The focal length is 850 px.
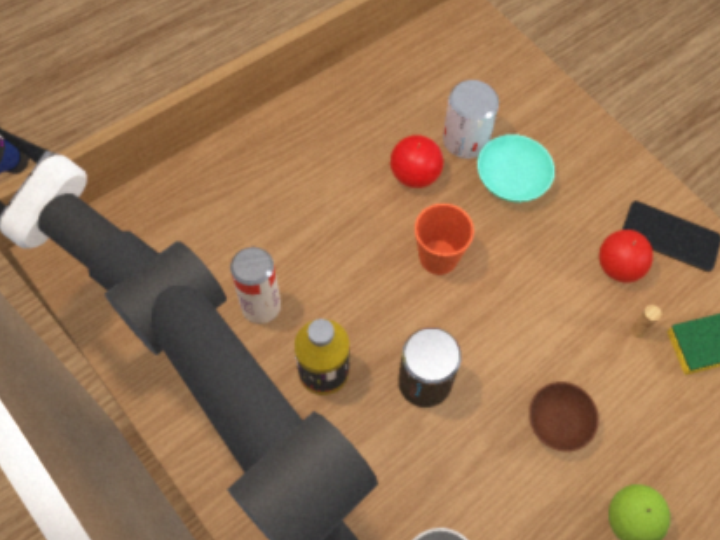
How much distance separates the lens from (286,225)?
1255mm

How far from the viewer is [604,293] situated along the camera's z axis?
3.974ft

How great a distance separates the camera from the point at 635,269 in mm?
1164

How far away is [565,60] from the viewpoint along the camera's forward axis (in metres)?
2.40

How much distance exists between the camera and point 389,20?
4.546 feet

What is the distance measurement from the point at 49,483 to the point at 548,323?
2.513 feet

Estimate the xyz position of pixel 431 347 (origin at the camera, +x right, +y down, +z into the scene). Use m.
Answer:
(0.090, 0.096, 1.058)

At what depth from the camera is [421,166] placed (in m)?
1.23

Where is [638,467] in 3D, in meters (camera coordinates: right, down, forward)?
(0.369, 0.262, 1.103)

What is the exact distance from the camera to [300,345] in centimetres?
105.6

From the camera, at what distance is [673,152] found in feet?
7.45

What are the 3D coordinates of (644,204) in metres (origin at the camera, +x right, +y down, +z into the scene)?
(0.439, -0.101, 1.267)

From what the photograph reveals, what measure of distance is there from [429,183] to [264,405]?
0.66 m

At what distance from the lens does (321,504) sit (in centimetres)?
59.9
